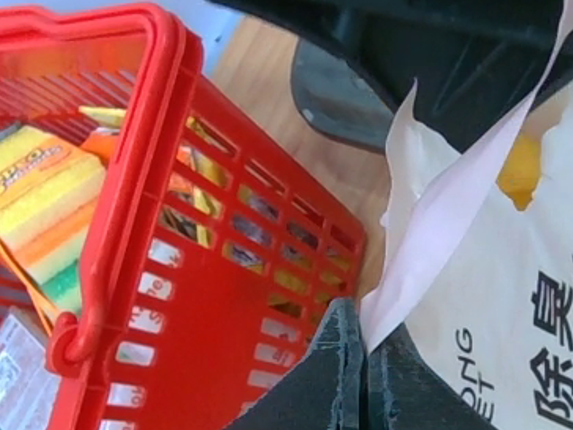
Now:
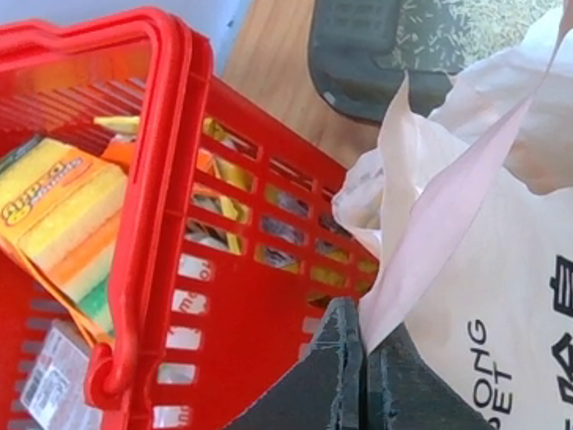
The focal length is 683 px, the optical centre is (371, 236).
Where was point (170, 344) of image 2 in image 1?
[133, 323]
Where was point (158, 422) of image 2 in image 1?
[112, 399]
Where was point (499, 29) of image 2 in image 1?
hidden
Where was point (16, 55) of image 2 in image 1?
[11, 38]
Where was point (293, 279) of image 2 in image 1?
[257, 280]
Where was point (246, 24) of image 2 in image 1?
[233, 40]
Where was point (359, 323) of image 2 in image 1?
on the gripper
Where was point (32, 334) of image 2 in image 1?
out of view
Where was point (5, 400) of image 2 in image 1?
out of view
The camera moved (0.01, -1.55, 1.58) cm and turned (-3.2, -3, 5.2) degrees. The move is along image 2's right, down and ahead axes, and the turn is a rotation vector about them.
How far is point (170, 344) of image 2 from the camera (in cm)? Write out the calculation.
Match in image 1: (133, 323)
Lens distortion: small
With the camera's turn undone = (133, 323) rotated by (3.2, 3, -5.2) degrees = (181, 303)
Parallax in y = 303 - 344 = -41 px
Pixels from centre = 303 - 236 = 67 px
Depth = (focal length × move down - pixels from centre × move ahead) / parallax = (683 × (-1.55) - 67 × 1.58) / (-41) = (-1058.65 - 105.86) / (-41) = -1164.51 / (-41) = 28.4 cm
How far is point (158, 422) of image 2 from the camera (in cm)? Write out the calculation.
Match in image 1: (112, 399)
Lens distortion: small
With the camera's turn undone = (112, 399) rotated by (3.2, 3, -5.2) degrees = (169, 377)
Parallax in y = 377 - 422 = -45 px
Pixels from centre = 377 - 236 = 141 px
Depth = (focal length × move down - pixels from centre × move ahead) / parallax = (683 × (-1.55) - 141 × 1.58) / (-45) = (-1058.65 - 222.78) / (-45) = -1281.43 / (-45) = 28.5 cm
